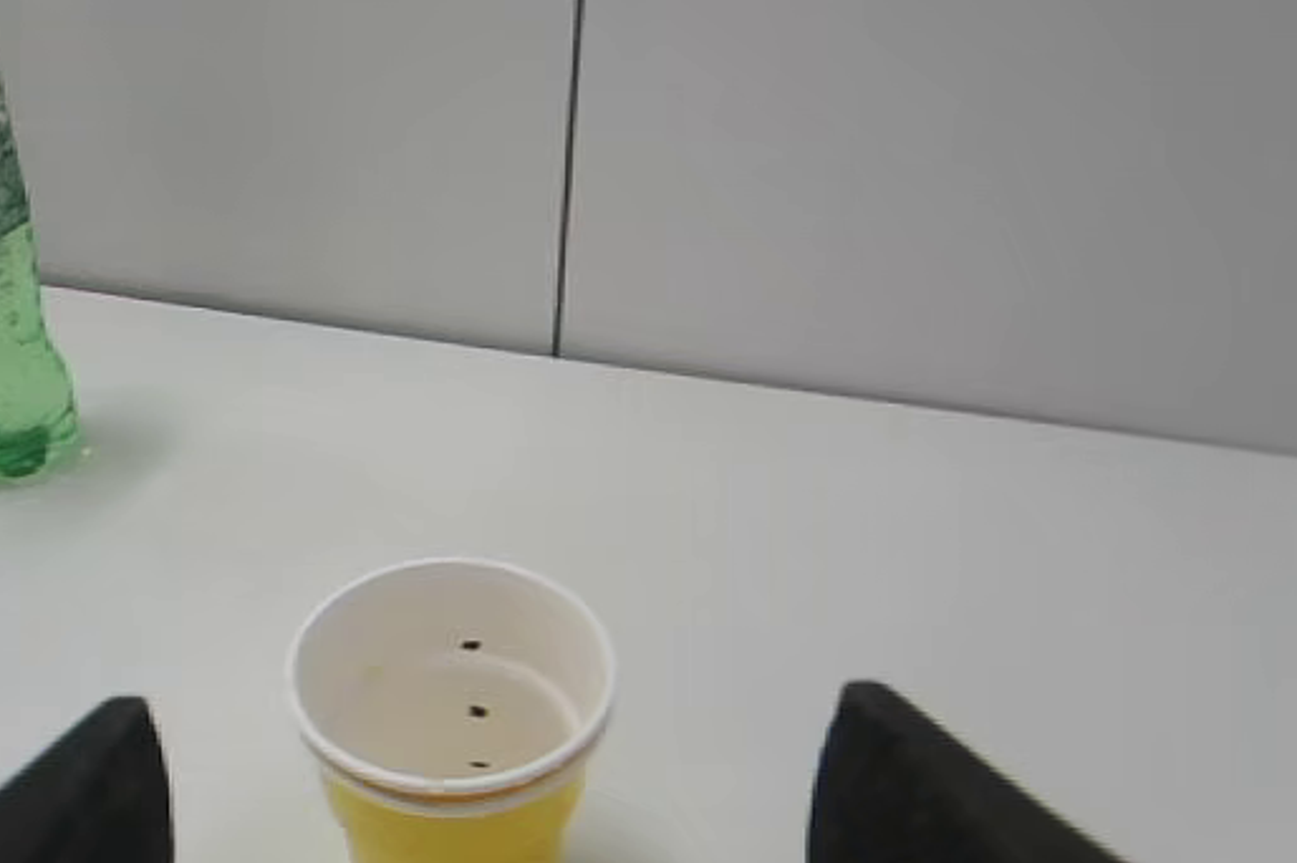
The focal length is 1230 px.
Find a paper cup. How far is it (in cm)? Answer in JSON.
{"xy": [450, 685], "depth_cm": 29.8}
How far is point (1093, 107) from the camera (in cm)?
43.2
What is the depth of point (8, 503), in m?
0.443
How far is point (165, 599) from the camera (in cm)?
40.4
